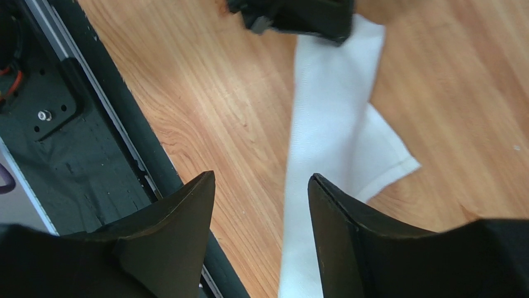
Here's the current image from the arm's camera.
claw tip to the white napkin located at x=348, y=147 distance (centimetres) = 9.9
